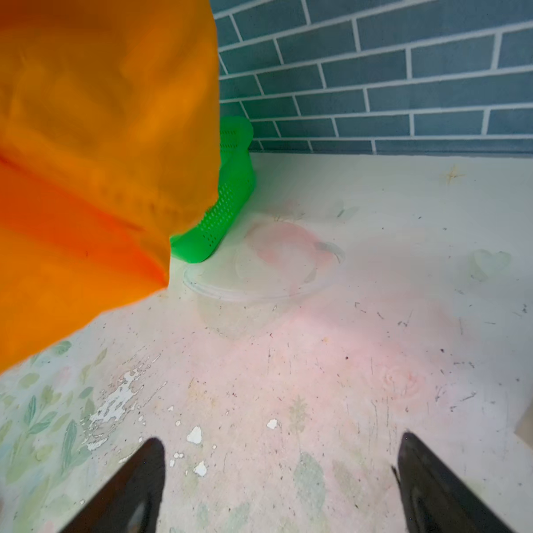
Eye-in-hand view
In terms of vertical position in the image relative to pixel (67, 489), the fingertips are further up.
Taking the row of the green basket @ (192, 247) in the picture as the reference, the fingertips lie below it.
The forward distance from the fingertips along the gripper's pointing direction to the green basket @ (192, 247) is 38.6 centimetres.
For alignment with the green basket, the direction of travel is left.
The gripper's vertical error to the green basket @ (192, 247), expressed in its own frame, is 8.8 centimetres down.
